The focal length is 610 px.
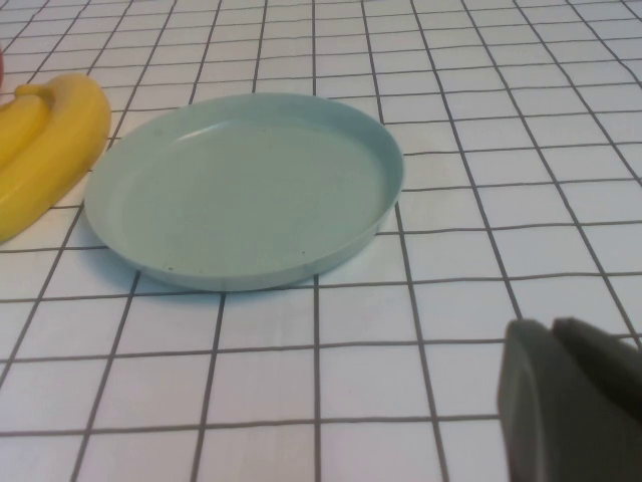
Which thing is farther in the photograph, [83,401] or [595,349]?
[83,401]

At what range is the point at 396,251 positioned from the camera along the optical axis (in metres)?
0.351

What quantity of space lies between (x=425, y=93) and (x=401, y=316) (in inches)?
10.11

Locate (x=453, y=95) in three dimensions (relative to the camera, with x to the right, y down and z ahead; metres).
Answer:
(0.110, -0.129, 0.499)

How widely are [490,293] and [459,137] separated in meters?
0.166

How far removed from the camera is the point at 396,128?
46.3 centimetres

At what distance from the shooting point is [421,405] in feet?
0.883

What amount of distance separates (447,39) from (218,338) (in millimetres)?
415

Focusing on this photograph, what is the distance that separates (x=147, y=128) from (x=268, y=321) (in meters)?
0.192

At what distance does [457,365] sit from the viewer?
28.6cm

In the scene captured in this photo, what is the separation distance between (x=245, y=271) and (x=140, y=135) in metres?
0.149

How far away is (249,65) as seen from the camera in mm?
565

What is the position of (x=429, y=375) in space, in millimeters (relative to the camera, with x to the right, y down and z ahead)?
(51, 56, 282)

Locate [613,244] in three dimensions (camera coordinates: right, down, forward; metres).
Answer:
(0.166, -0.005, 0.347)

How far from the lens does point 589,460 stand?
0.071 meters

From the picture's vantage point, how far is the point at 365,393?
27.6 cm

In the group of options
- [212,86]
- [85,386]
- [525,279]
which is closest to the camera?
[85,386]

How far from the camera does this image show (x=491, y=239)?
0.355 m

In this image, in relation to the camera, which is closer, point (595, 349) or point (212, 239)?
point (595, 349)

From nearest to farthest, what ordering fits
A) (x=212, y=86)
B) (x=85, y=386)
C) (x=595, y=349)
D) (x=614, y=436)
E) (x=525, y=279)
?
1. (x=614, y=436)
2. (x=595, y=349)
3. (x=85, y=386)
4. (x=525, y=279)
5. (x=212, y=86)

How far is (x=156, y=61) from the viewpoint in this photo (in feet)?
1.906

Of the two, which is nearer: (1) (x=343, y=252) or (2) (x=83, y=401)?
(2) (x=83, y=401)

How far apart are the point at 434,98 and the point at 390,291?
23.2cm
